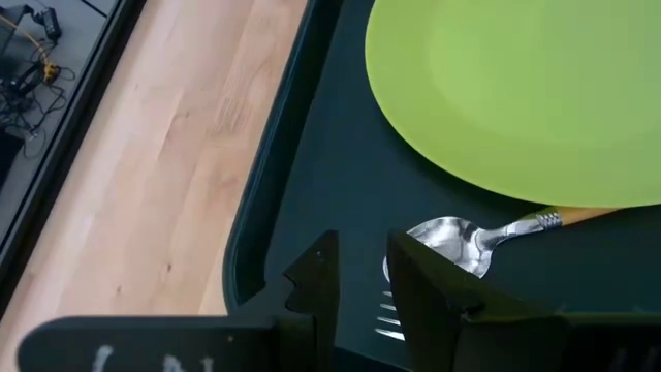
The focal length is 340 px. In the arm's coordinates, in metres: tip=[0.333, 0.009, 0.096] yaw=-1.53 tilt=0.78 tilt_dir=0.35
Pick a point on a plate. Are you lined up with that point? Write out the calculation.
Plate: at (516, 93)
Going straight down, the gripper lands at: (401, 283)
Error right in the image ≈ 0.086 m
Error up in the image ≈ 0.117 m
Image right, in the arm's axes = (cos(yaw), sin(yaw)) = (cos(-1.53), sin(-1.53)) = (0.041, -0.999)
Image up, in the arm's axes = (-sin(yaw), cos(yaw)) = (0.999, 0.041)
Move = error right × image right + error up × image up = 0.086 × (0.041, -0.999) + 0.117 × (0.999, 0.041) = (0.120, -0.081) m
Target = tip + move = (0.333, 0.009) + (0.120, -0.081) = (0.453, -0.072) m
Distance to move = √(0.120² + (-0.081)²) = 0.145 m
Lined up (within 0.02 m)? 0.145 ≥ 0.02, so no
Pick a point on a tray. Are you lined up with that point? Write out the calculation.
Tray: at (309, 164)
Going straight down, the gripper lands at: (401, 283)
Error right in the image ≈ -0.063 m
Error up in the image ≈ 0.091 m
Image right, in the arm's axes = (cos(yaw), sin(yaw)) = (cos(-1.53), sin(-1.53)) = (0.041, -0.999)
Image up, in the arm's axes = (-sin(yaw), cos(yaw)) = (0.999, 0.041)
Move = error right × image right + error up × image up = -0.063 × (0.041, -0.999) + 0.091 × (0.999, 0.041) = (0.088, 0.067) m
Target = tip + move = (0.333, 0.009) + (0.088, 0.067) = (0.421, 0.076) m
Distance to move = √(0.088² + 0.067²) = 0.111 m
Lined up (within 0.02 m)? 0.111 ≥ 0.02, so no
